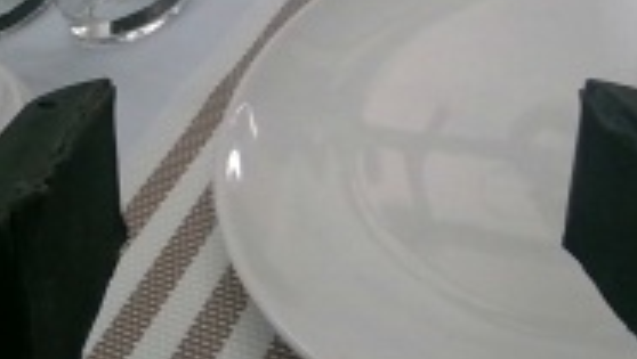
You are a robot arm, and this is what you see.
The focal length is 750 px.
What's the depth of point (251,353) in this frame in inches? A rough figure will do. Approx. 7 inches.
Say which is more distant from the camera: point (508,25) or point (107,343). Point (508,25).
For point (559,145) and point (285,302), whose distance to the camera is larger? Point (559,145).
